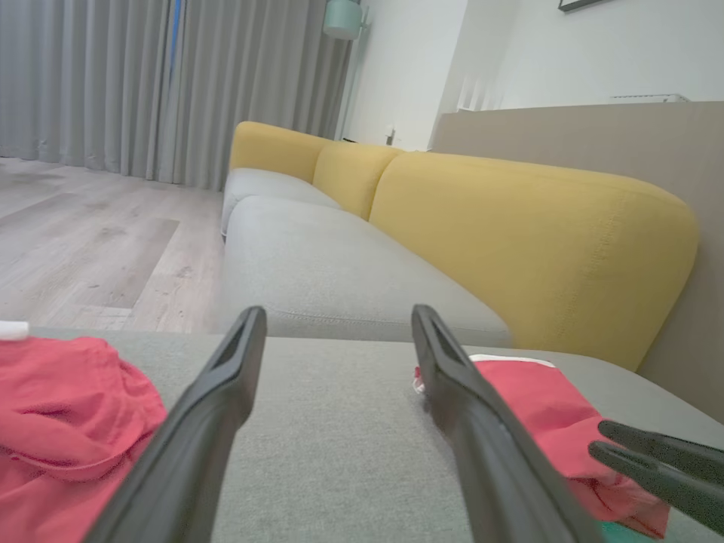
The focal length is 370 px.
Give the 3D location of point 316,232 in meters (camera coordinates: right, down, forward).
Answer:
(-0.124, -0.105, 1.004)

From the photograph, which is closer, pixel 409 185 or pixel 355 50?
pixel 409 185

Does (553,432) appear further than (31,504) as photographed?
Yes

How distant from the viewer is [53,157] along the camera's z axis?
2.827 meters

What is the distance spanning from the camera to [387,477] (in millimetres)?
251

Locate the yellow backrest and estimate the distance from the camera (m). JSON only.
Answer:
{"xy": [532, 242], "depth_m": 0.839}

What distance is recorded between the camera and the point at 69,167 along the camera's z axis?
284.7 cm

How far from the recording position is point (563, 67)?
61.30 inches

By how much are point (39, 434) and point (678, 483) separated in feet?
1.049

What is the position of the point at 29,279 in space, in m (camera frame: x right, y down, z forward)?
(-1.064, 0.023, 1.087)

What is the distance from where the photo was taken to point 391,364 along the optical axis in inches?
16.32

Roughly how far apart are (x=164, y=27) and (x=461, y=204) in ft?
10.102

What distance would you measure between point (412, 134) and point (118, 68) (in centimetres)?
248.5

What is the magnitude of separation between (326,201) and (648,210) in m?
1.365

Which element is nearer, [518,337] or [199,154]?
[518,337]

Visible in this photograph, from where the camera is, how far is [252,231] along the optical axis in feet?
3.198

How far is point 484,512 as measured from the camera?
0.063m

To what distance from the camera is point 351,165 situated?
1988 mm
